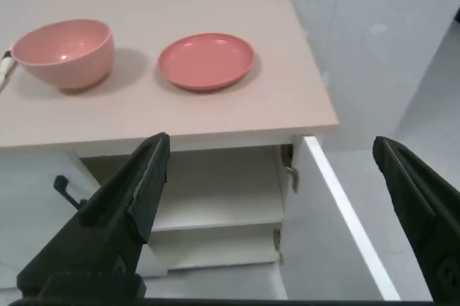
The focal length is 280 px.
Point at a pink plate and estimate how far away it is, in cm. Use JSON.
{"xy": [206, 60], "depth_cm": 53.1}
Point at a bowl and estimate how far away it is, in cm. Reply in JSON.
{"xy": [65, 52], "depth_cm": 49.4}
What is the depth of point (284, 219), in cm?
71.6
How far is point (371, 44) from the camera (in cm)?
97.0
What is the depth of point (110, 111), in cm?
43.4
